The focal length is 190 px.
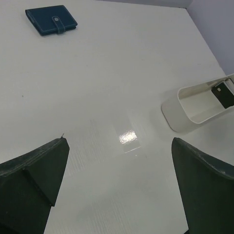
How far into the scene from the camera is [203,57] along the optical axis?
73.9 centimetres

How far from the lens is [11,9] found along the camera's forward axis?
0.479 m

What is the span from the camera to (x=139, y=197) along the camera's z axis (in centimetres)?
41.6

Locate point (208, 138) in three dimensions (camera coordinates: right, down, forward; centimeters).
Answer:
(27.8, 6.6, 57.3)

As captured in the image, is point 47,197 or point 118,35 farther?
point 118,35

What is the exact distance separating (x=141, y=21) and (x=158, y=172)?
20.02 inches

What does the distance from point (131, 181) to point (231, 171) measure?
365mm

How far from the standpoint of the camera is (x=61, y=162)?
135 millimetres

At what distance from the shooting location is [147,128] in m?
0.493

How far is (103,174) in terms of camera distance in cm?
40.3

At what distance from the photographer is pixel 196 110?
57.9cm

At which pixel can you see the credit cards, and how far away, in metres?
(225, 95), 0.630 metres

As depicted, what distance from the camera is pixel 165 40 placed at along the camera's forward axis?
26.53 inches

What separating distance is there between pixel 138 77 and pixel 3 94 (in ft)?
1.109

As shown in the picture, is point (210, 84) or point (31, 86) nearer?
point (31, 86)

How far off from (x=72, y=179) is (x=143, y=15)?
0.602 meters

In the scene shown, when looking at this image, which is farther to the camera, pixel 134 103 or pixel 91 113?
pixel 134 103

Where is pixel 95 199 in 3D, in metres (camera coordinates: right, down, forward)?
(-0.043, 0.162, 0.378)

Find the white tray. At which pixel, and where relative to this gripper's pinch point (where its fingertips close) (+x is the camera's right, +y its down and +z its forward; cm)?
(182, 119), offset (16.3, -1.0, 32.9)
